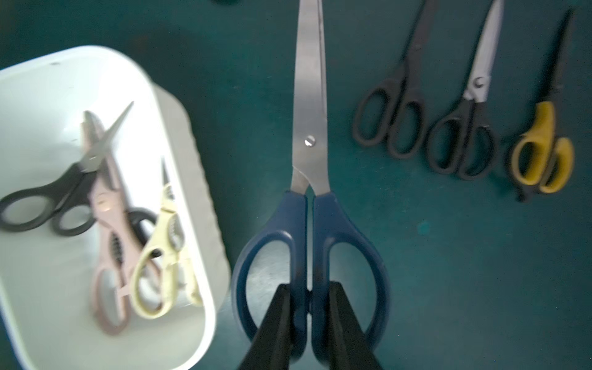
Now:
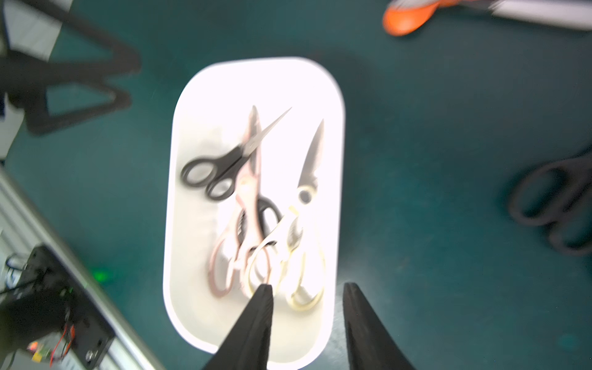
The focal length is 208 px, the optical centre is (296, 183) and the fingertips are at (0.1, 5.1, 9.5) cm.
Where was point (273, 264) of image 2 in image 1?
[165, 273]
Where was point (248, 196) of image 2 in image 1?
[112, 214]
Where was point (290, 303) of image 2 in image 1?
[193, 302]
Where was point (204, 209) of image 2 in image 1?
[63, 247]
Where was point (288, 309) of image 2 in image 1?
[192, 310]
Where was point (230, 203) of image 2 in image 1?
[95, 230]
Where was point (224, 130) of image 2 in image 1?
[61, 149]
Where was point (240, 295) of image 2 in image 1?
[139, 320]
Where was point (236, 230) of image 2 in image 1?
[111, 255]
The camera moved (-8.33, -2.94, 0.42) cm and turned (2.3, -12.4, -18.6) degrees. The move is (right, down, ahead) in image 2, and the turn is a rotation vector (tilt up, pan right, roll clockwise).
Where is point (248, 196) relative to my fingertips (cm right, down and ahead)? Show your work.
Same point in image 1: (112, 214)
Lens distortion: small
With the camera's turn undone = (112, 214) rotated by (-2.3, 12.4, 18.6) degrees = (178, 172)
Disparity in x = 178 − 248 = -70 px
Pixels from centre = 178 − 296 = -118 px
Depth = (focal length × move right − pixels from centre × move ahead) ÷ disparity = (208 × (-8.33) − (-118) × 0.42) ÷ (-70) = (-1732.64 − (-49.56)) ÷ (-70) = -1683.08 ÷ (-70) = 24.0 cm
Right of the camera = (x − centre x) × depth ÷ focal length = (248 − 296) × 24.0 ÷ 208 = -5.5 cm
Down from the camera = (y − centre y) × depth ÷ focal length = (196 − 183) × 24.0 ÷ 208 = 1.5 cm
Offset = (right, down, depth) − fingertips = (-5.5, 1.5, 24.0) − (0.1, 5.1, 9.5) = (-5.6, -3.6, 14.5) cm
If I closed now, would that point be between the fingertips? no
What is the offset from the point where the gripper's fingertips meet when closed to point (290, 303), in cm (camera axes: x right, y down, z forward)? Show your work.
Same point in image 1: (193, 302)
Lens distortion: small
With the camera's turn undone = (193, 302) rotated by (-2.3, 12.4, 18.6) degrees = (212, 272)
Disparity in x = 212 − 290 = -78 px
Pixels from centre = 212 − 296 = -84 px
Depth = (focal length × move right − pixels from centre × move ahead) ÷ disparity = (208 × (-8.33) − (-84) × 0.42) ÷ (-78) = (-1732.64 − (-35.28)) ÷ (-78) = -1697.36 ÷ (-78) = 21.8 cm
Right of the camera ≈ -0.6 cm
Down from the camera ≈ 11.8 cm
Offset = (right, down, depth) − fingertips = (-0.6, 11.8, 21.8) − (0.1, 5.1, 9.5) = (-0.7, 6.7, 12.3) cm
If I closed now, would that point be between the fingertips? no
